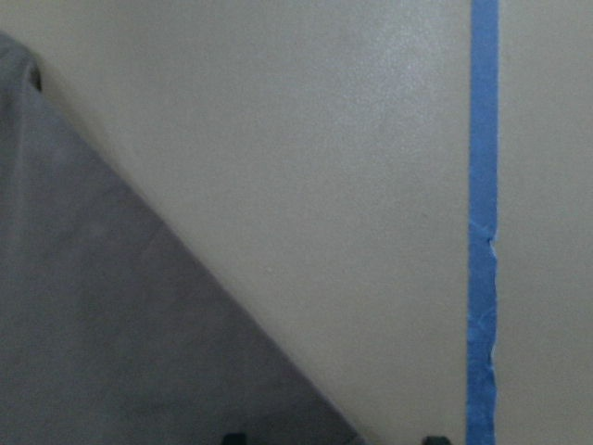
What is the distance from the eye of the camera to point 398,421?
0.15 metres

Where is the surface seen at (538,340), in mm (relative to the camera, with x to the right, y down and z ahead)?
(83, 41, 148)

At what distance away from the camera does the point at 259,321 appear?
0.15m

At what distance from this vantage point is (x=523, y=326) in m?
0.15

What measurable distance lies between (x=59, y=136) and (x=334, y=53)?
111mm

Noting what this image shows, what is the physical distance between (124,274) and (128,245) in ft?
0.04

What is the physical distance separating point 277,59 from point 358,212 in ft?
0.22

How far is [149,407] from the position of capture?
15.1cm

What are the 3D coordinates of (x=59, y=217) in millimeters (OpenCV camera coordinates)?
(-90, -1, 162)

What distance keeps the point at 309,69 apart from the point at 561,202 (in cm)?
10.4

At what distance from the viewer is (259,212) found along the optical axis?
0.519 feet

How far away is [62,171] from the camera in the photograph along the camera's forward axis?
164mm

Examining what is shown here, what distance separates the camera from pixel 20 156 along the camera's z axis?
0.543 feet

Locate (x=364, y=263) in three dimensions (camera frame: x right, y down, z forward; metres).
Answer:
(0.024, 0.015, 0.154)

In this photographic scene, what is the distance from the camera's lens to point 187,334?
154 mm

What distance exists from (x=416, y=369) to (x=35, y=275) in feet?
0.47

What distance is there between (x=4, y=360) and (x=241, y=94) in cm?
13.1

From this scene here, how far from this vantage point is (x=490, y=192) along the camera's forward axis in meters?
0.15
